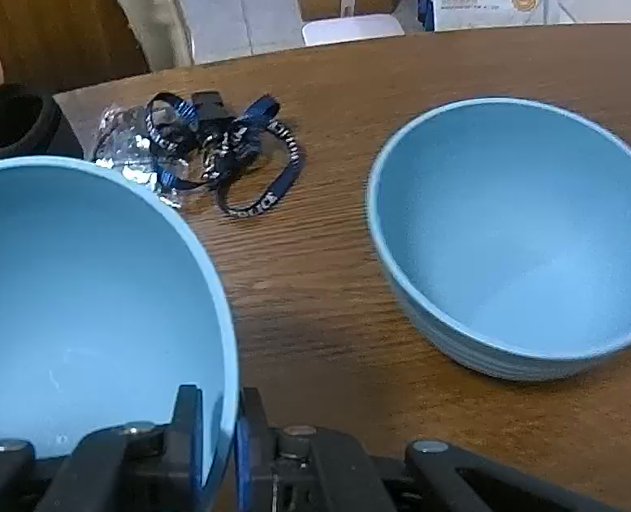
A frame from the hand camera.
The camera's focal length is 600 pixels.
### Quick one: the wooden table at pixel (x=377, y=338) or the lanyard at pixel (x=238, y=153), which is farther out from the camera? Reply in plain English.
From the camera's viewpoint, the farther of the lanyard at pixel (x=238, y=153) and the wooden table at pixel (x=377, y=338) is the lanyard.

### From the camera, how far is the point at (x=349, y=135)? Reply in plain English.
The camera's distance to the point at (x=349, y=135) comes out to 15.7 inches.

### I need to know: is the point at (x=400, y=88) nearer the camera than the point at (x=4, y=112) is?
No.

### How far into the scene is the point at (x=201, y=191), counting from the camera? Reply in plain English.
Looking through the camera, the point at (x=201, y=191) is about 14.7 inches away.

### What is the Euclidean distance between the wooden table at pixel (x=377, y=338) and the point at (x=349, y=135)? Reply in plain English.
The distance separating the wooden table at pixel (x=377, y=338) and the point at (x=349, y=135) is roughly 6.1 inches.

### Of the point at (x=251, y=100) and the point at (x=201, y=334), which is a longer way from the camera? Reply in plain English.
Of the point at (x=251, y=100) and the point at (x=201, y=334), the more distant from the viewpoint is the point at (x=251, y=100).

